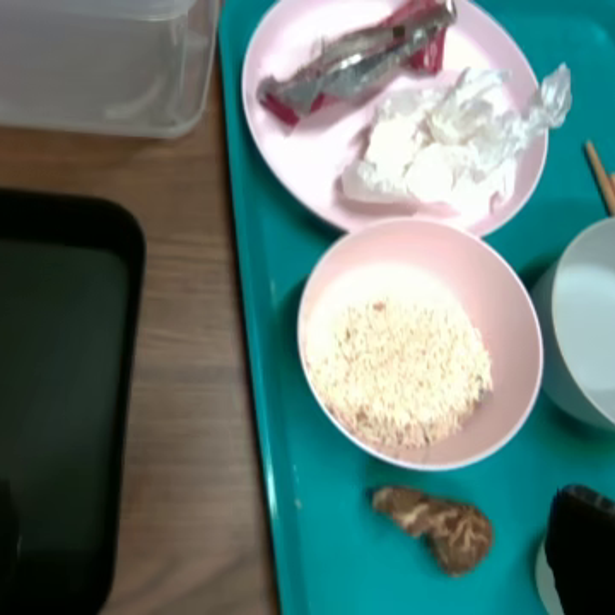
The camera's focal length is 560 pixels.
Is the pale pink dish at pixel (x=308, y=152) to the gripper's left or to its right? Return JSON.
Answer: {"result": "right"}
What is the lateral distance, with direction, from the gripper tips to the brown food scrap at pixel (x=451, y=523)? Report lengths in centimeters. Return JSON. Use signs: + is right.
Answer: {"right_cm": 7.8}
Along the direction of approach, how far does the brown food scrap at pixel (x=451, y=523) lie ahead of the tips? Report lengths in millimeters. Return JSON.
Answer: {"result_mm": 116}
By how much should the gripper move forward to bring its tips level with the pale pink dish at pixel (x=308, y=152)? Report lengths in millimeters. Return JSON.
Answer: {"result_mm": 258}
